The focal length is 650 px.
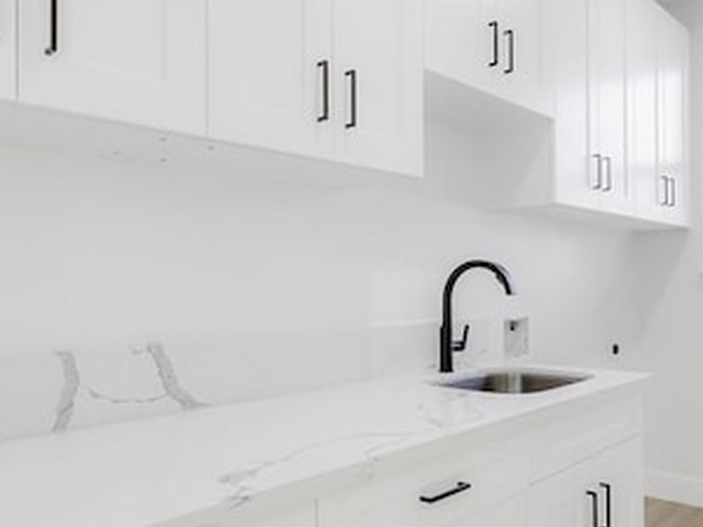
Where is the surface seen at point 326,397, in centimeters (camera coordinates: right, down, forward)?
(-6, 36, 177)

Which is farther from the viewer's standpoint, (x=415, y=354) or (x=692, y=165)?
(x=692, y=165)

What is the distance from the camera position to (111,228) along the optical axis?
4.90ft

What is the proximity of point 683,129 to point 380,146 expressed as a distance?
8.12ft

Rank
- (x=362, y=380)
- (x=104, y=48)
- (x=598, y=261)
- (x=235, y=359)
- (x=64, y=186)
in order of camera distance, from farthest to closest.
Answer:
(x=598, y=261), (x=362, y=380), (x=235, y=359), (x=64, y=186), (x=104, y=48)

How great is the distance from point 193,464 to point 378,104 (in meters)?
0.96

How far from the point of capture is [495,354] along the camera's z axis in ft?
8.02

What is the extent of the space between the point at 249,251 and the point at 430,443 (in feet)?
2.51

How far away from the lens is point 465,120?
235 centimetres

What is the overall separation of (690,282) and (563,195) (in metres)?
1.58

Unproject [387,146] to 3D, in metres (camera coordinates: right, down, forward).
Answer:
(0.09, -0.29, 1.64)

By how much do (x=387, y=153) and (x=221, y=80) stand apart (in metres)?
0.49

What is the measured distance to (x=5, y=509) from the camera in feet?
2.93

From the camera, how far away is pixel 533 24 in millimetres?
2215

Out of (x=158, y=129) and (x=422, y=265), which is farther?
(x=422, y=265)

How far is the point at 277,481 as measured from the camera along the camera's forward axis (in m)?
1.00

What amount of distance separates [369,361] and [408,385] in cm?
17

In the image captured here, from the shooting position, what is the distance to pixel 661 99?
318 centimetres

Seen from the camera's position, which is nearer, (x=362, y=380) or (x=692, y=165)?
(x=362, y=380)

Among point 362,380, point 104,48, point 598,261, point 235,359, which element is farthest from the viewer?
point 598,261

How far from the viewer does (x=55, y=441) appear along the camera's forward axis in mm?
1285

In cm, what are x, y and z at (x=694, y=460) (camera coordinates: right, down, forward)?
(189, 108, 347)

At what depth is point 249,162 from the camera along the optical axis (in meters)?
1.55
